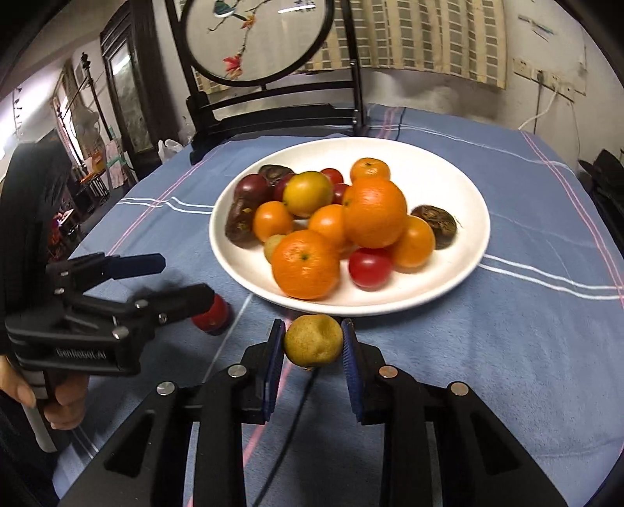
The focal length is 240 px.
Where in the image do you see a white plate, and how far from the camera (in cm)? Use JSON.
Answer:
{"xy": [460, 187], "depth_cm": 20.0}

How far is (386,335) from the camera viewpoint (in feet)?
0.476

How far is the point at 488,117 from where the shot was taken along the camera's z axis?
2.168 ft

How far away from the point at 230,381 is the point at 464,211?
221 mm

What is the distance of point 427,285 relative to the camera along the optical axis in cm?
14.7

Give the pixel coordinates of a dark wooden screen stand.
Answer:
(272, 109)

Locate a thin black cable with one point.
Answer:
(292,428)

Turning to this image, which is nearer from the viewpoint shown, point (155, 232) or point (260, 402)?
point (260, 402)

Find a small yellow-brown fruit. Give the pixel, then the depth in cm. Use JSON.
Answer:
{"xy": [312, 340], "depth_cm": 10.4}

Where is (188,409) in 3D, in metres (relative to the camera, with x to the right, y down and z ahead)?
(-0.041, 0.047, 0.060)

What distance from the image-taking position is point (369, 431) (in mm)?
108

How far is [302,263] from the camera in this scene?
13.9cm

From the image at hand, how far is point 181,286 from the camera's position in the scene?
7.94 inches

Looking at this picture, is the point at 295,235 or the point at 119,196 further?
the point at 119,196

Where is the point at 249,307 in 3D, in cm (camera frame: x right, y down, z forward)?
(-4.9, 3.2, 17.6)

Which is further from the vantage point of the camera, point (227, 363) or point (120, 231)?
point (120, 231)

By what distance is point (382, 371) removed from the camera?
0.249ft

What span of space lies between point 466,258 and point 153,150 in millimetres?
1784

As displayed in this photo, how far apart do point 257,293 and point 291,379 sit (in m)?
0.057

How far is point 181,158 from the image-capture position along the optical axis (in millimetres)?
462

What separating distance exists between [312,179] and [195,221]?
0.173 metres
